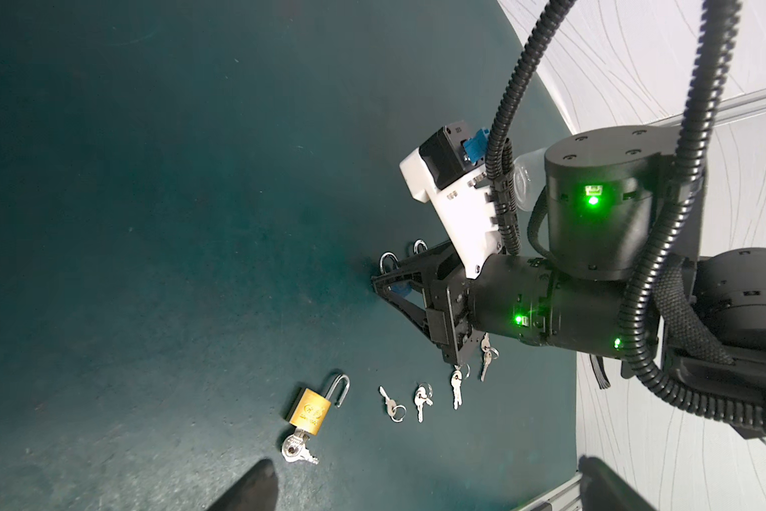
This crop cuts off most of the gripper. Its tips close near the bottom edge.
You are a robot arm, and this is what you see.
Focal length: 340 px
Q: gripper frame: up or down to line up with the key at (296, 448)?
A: down
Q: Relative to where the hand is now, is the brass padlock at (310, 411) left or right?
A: left
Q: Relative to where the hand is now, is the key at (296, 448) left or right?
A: left
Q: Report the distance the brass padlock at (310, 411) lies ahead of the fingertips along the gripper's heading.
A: 122 mm
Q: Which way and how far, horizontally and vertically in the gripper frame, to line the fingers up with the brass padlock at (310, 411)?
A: left 82 mm / down 97 mm
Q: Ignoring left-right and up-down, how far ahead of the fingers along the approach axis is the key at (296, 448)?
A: 109 mm
